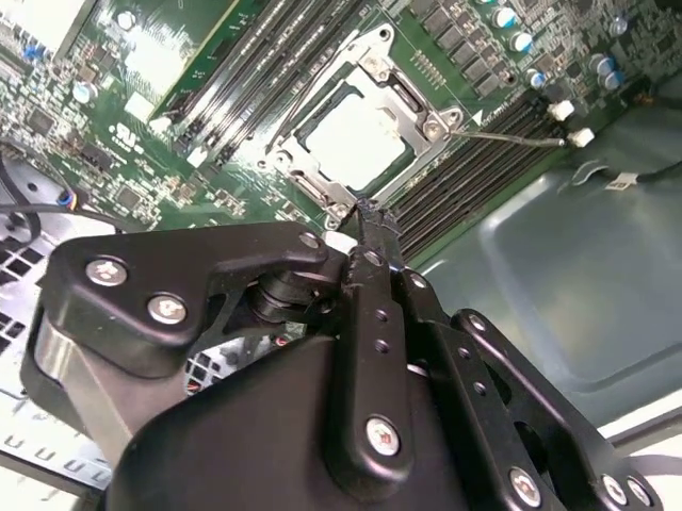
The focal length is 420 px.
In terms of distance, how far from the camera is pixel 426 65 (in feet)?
0.69

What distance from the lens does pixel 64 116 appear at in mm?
227

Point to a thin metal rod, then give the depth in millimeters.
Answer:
(512, 137), 226 millimeters

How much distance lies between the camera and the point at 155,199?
0.837 feet

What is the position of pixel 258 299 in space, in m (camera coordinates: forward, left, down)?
(0.107, 0.020, 0.012)

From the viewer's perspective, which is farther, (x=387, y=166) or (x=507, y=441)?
(x=387, y=166)

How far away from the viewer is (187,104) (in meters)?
0.22

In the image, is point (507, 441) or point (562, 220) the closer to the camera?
point (507, 441)

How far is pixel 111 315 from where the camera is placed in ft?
0.21

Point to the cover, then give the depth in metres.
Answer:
[310, 181], 0.241 metres

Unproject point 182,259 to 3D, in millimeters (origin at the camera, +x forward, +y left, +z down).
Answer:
(82, 30, 1)

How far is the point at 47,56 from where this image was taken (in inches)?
8.29

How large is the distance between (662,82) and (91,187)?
31.9cm

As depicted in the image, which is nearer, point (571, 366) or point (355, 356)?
point (355, 356)

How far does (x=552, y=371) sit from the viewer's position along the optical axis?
0.17 metres

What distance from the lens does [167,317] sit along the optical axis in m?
0.07

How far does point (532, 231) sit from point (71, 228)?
290 mm

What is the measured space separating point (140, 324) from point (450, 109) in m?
0.20

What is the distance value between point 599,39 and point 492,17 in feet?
0.18
